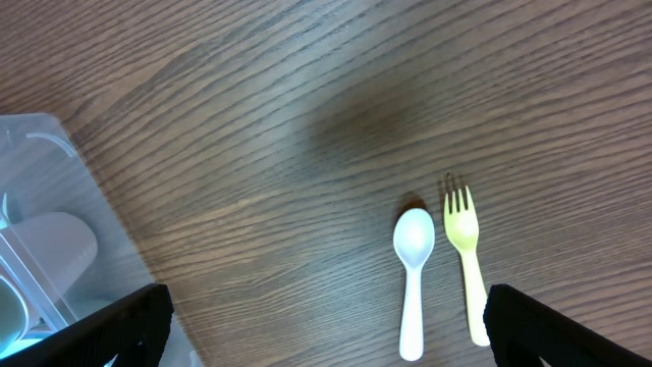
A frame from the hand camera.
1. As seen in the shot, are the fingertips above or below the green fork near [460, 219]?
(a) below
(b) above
(a) below
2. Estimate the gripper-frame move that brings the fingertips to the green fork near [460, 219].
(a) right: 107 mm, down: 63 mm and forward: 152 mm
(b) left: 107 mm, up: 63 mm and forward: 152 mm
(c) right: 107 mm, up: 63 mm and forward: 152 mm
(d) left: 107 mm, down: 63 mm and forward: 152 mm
(a) right: 107 mm, down: 63 mm and forward: 152 mm
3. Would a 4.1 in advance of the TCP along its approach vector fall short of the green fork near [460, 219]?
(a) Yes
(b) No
(a) Yes
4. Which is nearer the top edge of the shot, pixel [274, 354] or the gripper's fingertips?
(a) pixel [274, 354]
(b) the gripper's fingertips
(b) the gripper's fingertips
